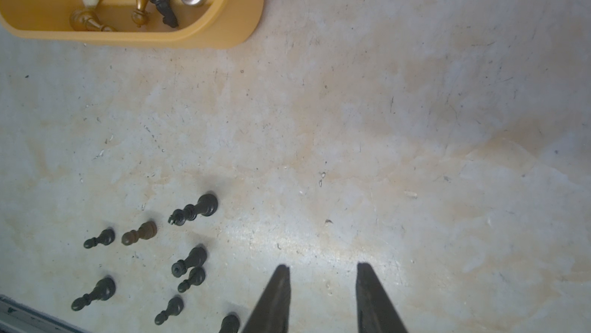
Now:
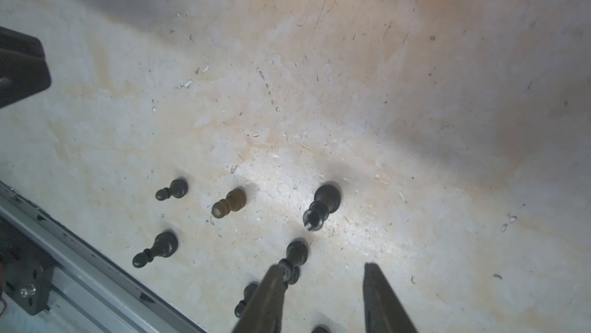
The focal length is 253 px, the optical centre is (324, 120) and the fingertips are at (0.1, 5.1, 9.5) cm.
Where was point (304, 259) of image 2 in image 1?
[203, 260]
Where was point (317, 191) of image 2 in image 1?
[198, 200]
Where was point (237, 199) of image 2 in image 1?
[147, 229]
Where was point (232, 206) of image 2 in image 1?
[141, 235]
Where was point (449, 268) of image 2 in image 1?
[298, 227]
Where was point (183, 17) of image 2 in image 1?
[90, 106]
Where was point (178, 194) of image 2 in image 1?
[106, 241]
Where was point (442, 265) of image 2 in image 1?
[293, 227]
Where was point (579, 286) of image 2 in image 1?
[377, 208]
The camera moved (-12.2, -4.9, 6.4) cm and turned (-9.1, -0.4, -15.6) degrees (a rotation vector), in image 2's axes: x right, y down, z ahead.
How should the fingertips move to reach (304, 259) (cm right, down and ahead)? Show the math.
In image 1: (203, 260)
Lens distortion: small
Corrected for the turn = (203, 260) rotated by (9.1, 0.4, 15.6) degrees = (186, 177)
Shift in x = 186 - 304 = -118 px
Pixels from centre = 186 - 324 = -138 px
Depth = (focal length * move right - pixels from centre * move ahead) / shift = (253 * (-12.2) - (-138) * 6.4) / (-118) = (-3086.6 - (-883.2)) / (-118) = -2203.4 / (-118) = 18.7 cm
Right of the camera ≈ -1.5 cm
Down from the camera ≈ 9.5 cm
From the fingertips = (right, down, depth) - fingertips = (-1.5, 9.5, 18.7) - (0.1, 5.1, 9.5) = (-1.6, 4.4, 9.2) cm
Between the fingers? no
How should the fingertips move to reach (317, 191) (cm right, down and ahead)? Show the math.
In image 1: (198, 200)
Lens distortion: small
Corrected for the turn = (198, 200) rotated by (9.1, 0.4, 15.6) degrees = (192, 123)
Shift in x = 192 - 317 = -125 px
Pixels from centre = 192 - 324 = -132 px
Depth = (focal length * move right - pixels from centre * move ahead) / shift = (253 * (-12.2) - (-132) * 6.4) / (-125) = (-3086.6 - (-844.8)) / (-125) = -2241.8 / (-125) = 17.9 cm
Right of the camera ≈ -0.5 cm
Down from the camera ≈ 4.6 cm
From the fingertips = (right, down, depth) - fingertips = (-0.5, 4.6, 17.9) - (0.1, 5.1, 9.5) = (-0.6, -0.5, 8.4) cm
Between the fingers? no
